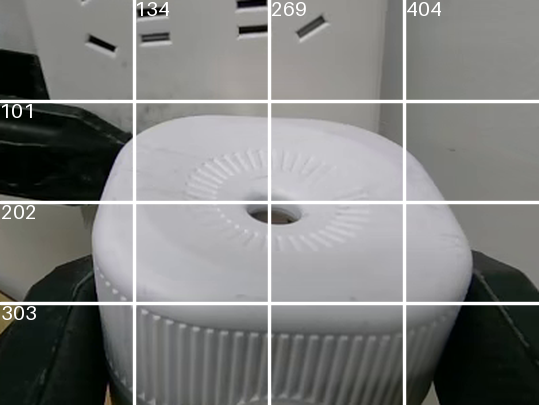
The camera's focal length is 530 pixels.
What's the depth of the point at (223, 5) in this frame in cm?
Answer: 12 cm
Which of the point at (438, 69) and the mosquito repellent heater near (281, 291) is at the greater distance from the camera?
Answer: the point at (438, 69)
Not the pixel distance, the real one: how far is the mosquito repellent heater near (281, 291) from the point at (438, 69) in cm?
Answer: 12 cm
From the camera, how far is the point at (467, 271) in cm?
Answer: 8 cm
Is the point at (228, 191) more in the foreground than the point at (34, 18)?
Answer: yep
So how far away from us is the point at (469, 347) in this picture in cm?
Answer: 8 cm
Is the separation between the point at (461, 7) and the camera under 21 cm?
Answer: yep
